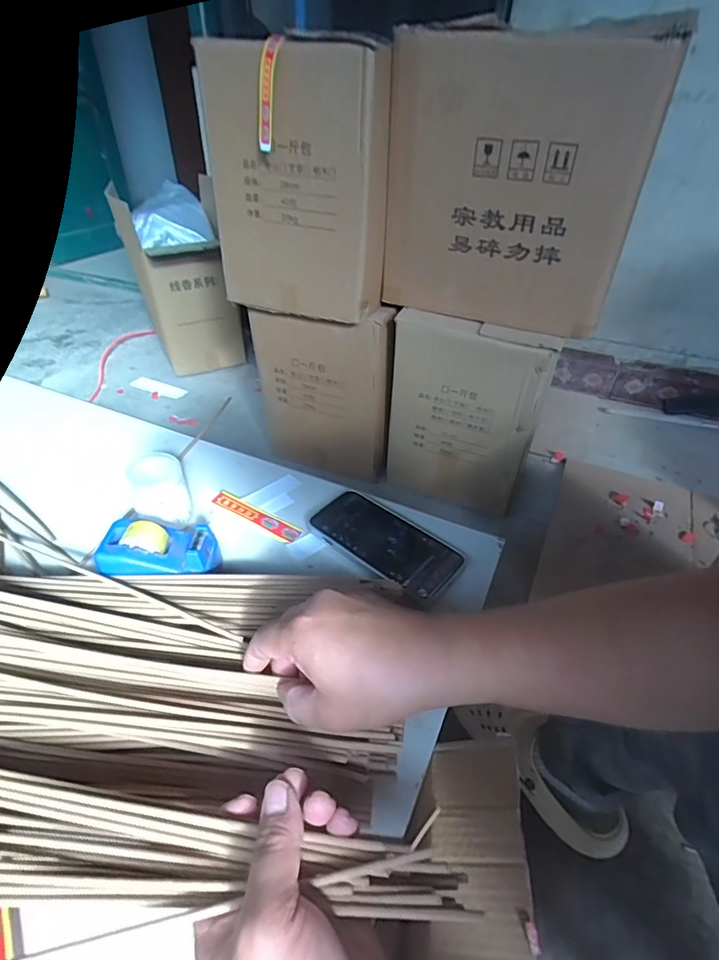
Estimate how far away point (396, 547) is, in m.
0.499
